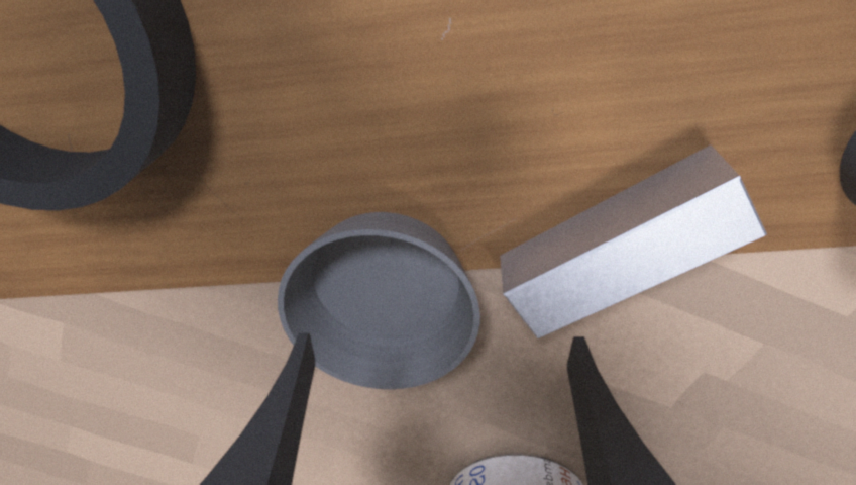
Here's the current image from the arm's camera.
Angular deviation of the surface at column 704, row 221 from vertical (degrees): 90 deg
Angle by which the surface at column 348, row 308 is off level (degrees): 0 deg
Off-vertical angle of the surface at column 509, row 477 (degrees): 0 deg
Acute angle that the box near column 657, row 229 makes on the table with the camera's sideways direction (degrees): 35 deg
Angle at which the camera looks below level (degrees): 58 deg
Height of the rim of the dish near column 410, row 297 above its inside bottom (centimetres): 1.9 centimeters
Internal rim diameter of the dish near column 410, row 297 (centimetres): 6.4 centimeters
